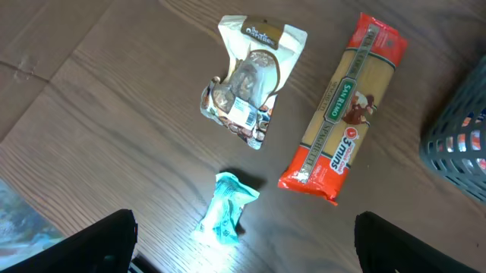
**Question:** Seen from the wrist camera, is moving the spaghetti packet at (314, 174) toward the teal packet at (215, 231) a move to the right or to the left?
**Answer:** Left

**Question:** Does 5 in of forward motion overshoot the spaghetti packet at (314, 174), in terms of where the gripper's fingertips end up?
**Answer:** No

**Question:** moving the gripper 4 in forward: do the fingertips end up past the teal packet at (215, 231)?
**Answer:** No

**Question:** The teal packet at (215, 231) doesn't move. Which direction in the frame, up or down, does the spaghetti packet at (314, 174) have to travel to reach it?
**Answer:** Down

